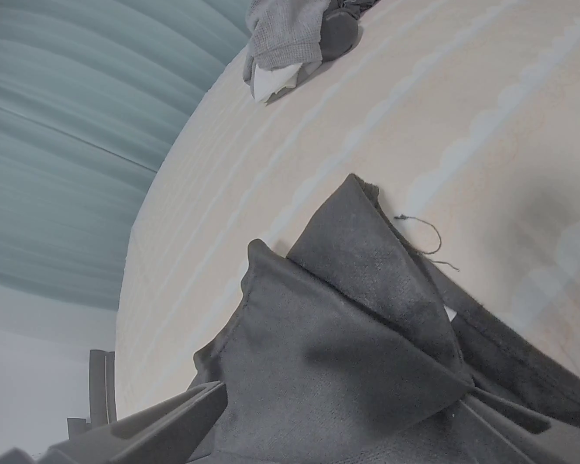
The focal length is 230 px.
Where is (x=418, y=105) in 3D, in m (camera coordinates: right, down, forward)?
(0.083, -0.090, 0.133)

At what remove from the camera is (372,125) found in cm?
15.5

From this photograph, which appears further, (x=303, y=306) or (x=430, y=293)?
(x=303, y=306)

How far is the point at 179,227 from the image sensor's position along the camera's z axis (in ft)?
1.344

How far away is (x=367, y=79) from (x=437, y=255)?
0.570 ft

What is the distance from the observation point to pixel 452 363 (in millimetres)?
62

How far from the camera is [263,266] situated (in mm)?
153

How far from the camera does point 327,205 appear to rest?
13.2 cm

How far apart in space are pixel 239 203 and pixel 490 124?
23.2cm

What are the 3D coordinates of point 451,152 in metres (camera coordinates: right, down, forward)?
(0.087, -0.048, 0.106)

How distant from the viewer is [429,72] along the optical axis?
0.135m

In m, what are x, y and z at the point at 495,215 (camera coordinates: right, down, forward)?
(0.093, -0.012, 0.079)

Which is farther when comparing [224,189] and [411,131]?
[224,189]

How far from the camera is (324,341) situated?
0.104 meters

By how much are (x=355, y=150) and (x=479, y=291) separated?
0.403 ft

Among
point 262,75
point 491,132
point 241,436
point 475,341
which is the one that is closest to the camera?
point 475,341

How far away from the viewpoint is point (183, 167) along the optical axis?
60.0cm

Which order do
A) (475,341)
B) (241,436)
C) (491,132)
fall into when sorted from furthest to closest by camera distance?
(241,436), (491,132), (475,341)

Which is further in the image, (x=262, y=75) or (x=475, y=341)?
(x=262, y=75)

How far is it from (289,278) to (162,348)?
1.027ft

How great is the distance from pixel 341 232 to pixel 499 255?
7.8 centimetres

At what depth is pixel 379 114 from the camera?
0.505 feet
